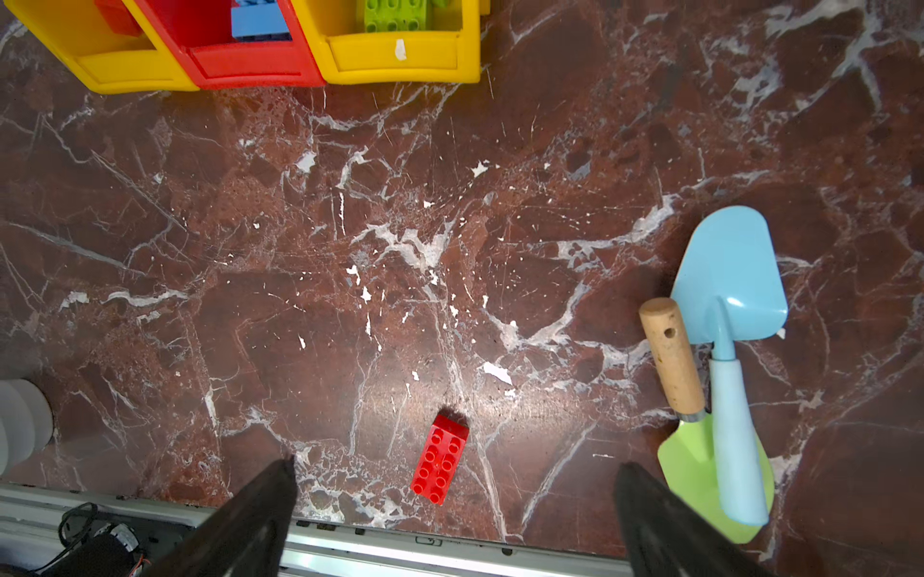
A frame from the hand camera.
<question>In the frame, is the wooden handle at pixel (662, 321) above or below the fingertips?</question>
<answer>above</answer>
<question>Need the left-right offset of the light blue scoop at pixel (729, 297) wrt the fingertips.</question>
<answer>right 19.6 cm</answer>
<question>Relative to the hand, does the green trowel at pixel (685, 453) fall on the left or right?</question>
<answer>right</answer>
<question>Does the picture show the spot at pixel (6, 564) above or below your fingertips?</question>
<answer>below</answer>
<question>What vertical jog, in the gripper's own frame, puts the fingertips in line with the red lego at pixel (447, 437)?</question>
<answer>down 14.0 cm</answer>
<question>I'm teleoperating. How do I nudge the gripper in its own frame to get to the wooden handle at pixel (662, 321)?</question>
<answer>right 14.0 cm, then down 2.4 cm, then forward 11.7 cm</answer>
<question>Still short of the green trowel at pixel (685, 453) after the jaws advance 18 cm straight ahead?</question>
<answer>no</answer>
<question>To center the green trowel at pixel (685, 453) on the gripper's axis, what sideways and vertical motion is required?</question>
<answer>right 17.8 cm, then down 12.4 cm</answer>
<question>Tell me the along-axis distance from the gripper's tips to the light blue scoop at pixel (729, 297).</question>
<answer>13.5 cm</answer>
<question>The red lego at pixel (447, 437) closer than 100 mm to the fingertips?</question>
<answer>no</answer>
